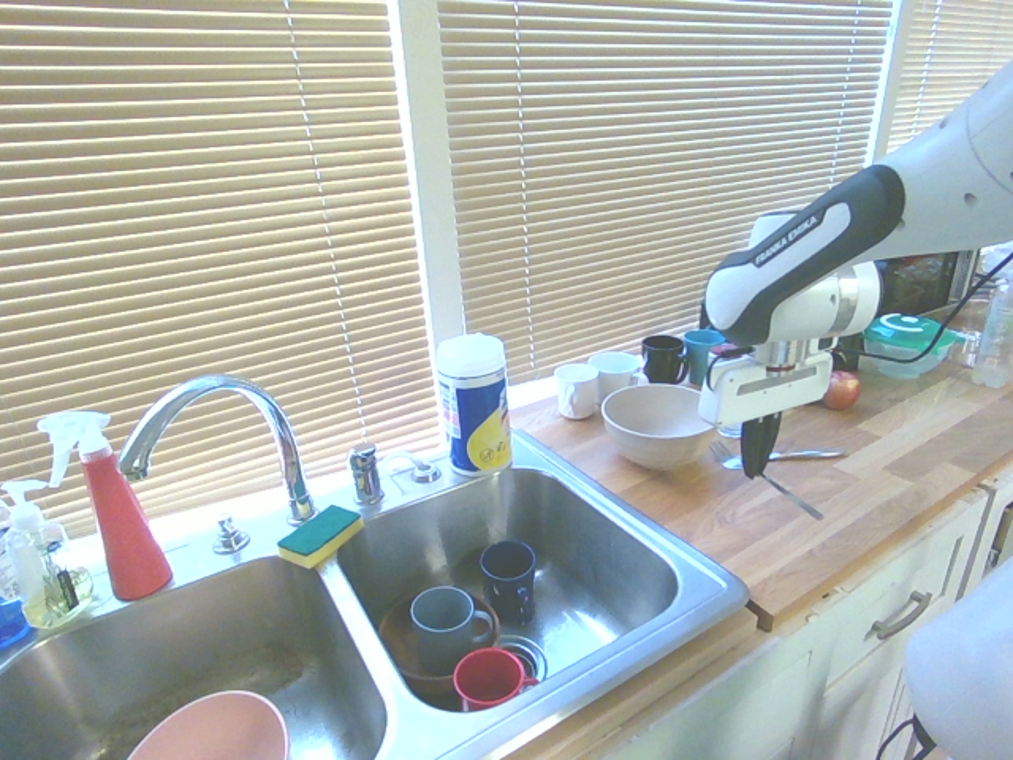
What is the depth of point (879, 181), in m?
0.48
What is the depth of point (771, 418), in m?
0.82
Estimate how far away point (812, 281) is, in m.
0.56
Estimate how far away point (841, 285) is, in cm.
63.3
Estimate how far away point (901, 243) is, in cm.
48.6
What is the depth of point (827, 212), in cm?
52.0
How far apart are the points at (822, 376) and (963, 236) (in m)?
0.38
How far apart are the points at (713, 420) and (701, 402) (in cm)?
2.6
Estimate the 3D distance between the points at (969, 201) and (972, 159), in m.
0.03
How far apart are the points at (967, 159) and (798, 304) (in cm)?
21.3
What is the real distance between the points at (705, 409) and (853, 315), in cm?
20.2
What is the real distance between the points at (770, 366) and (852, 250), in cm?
28.4
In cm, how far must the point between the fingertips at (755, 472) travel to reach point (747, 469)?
1.2
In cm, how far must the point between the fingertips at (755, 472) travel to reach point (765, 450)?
4.0
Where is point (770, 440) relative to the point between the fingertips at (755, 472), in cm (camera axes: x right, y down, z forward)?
0.9, -4.6, -2.5
